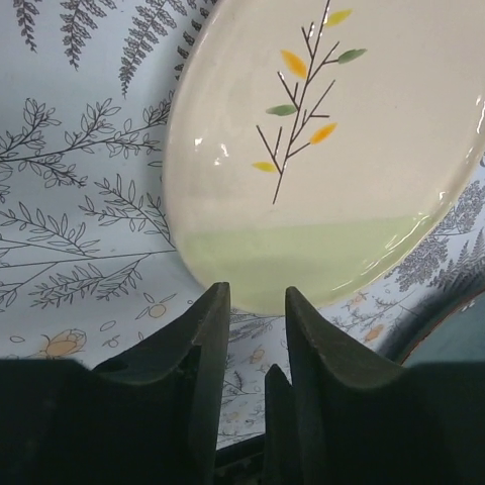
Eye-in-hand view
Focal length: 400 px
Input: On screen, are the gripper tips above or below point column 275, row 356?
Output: above
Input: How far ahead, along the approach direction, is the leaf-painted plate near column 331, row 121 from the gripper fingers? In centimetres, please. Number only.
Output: 8.2
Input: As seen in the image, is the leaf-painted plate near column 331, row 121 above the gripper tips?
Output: yes
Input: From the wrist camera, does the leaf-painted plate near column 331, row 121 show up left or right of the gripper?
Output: right
